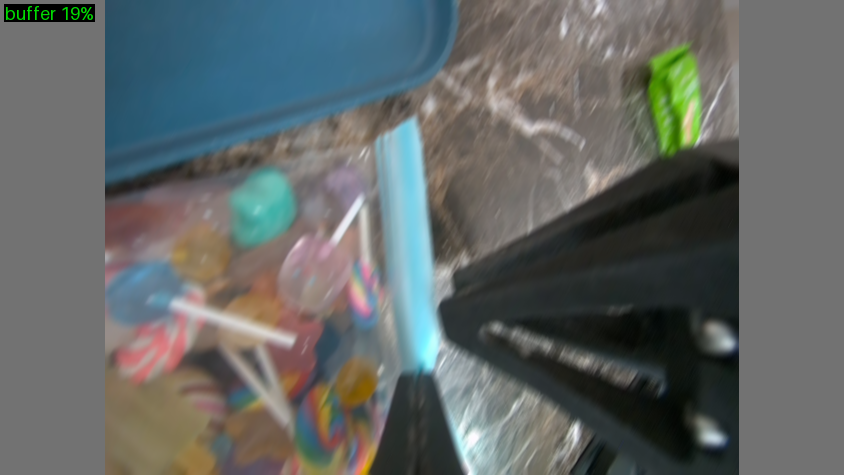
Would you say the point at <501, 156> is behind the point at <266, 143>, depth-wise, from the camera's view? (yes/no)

yes

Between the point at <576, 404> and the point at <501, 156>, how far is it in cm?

11.2

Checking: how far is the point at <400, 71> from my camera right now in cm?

11.3

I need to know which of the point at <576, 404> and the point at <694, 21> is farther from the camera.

point at <694, 21>

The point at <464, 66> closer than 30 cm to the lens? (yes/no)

yes

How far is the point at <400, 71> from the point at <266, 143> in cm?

6.1

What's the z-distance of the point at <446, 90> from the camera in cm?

12.9

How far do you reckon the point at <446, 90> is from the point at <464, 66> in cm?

1.7

